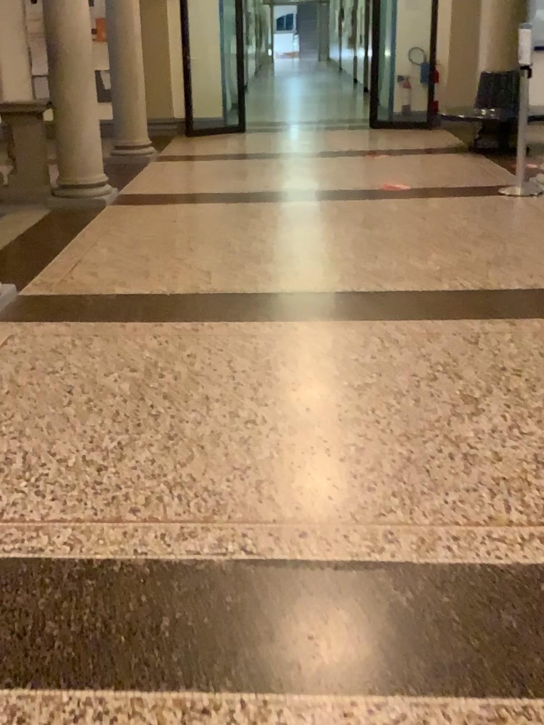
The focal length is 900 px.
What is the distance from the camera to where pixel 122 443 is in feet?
10.6

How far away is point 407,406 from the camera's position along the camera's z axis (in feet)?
11.7

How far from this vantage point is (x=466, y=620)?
2313 mm

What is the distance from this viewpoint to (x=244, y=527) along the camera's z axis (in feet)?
8.91

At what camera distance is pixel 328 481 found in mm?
2987

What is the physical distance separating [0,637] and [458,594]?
1179 mm

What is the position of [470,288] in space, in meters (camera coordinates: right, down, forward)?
(1.07, -0.40, 4.90)

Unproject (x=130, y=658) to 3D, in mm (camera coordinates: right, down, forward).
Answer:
(-339, 706, 2160)

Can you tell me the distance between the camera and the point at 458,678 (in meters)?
2.12

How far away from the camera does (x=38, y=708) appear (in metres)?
2.00

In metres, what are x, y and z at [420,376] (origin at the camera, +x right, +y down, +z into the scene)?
(0.63, 0.06, 3.86)

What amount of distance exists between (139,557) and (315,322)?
2176mm

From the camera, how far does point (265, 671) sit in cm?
212

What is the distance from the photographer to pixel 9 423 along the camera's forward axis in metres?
3.42
